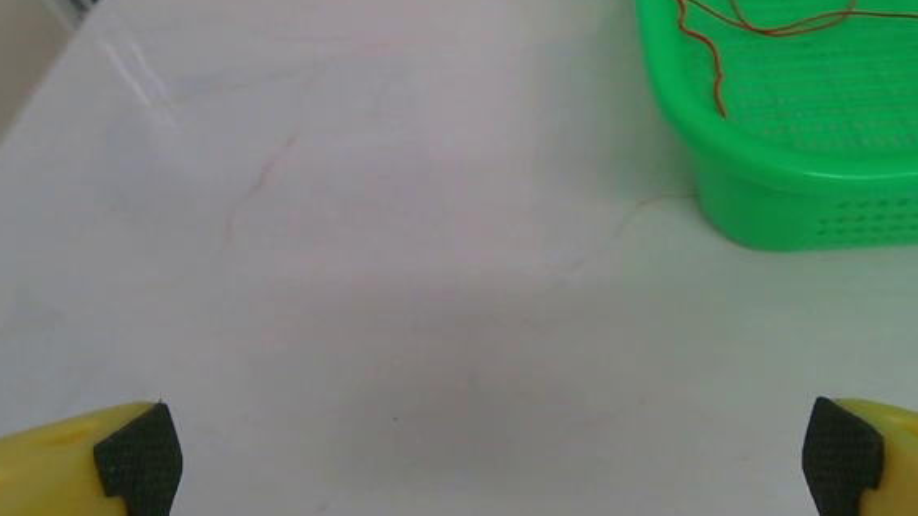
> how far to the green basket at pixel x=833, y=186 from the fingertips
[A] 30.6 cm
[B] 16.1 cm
[B]
